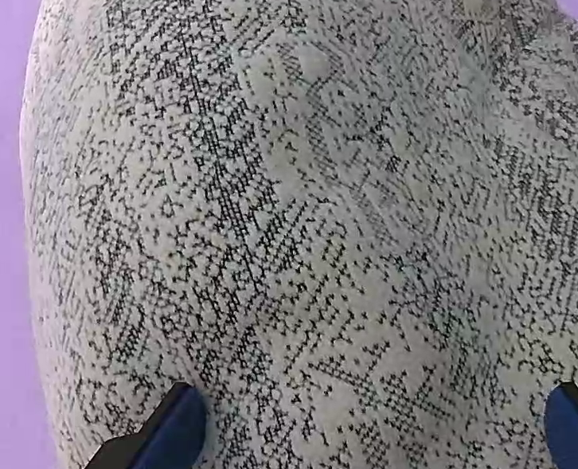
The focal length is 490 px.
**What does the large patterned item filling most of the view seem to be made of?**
Knitted or woven fabric.

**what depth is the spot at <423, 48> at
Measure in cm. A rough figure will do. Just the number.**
17

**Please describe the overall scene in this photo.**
A large piece of pale fabric with a dark, speckled pattern fills most of the view, lying against a plain purple background. Two dark blue gripper tips with black parts are partly visible near the lower left and lower right of the image.

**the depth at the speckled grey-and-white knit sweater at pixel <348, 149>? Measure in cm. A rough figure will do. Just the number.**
14

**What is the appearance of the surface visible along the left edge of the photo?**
It is a plain, light purple surface.

